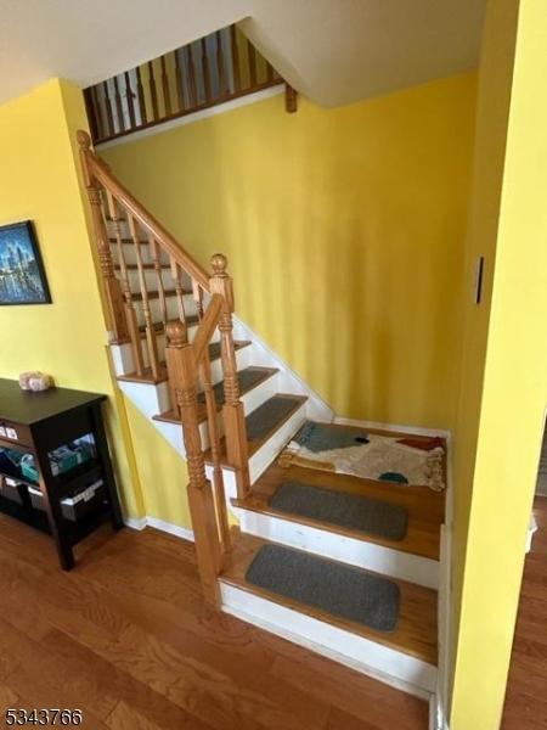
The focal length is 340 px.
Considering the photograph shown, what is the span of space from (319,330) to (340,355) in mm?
227

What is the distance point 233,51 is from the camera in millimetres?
2041

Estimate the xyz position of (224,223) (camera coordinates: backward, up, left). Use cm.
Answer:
(-239, 100, 35)

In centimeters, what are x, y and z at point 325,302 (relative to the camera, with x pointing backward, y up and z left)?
(-223, 41, -34)

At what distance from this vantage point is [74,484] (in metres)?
1.78

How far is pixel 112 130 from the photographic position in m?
2.63

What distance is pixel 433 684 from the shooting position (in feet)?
3.67

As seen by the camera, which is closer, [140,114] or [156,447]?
[156,447]

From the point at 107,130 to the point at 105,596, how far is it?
3.16 m

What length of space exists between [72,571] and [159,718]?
0.90m

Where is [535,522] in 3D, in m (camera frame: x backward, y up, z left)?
(-1.84, -0.86, -1.43)

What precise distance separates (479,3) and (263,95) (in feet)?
4.10

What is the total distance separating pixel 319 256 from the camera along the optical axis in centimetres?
217

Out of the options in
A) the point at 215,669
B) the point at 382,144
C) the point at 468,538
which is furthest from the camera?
the point at 382,144

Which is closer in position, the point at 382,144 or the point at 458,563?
the point at 458,563

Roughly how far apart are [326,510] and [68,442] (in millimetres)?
1326

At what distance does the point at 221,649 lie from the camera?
1330 millimetres

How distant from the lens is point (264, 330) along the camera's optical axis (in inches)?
97.3

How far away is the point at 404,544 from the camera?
134 centimetres

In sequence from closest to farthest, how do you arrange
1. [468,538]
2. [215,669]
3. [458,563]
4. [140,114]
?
[468,538]
[458,563]
[215,669]
[140,114]

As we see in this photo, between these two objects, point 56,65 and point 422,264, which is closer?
point 56,65

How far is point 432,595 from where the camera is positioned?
1.29m

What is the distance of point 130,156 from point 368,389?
8.08 ft
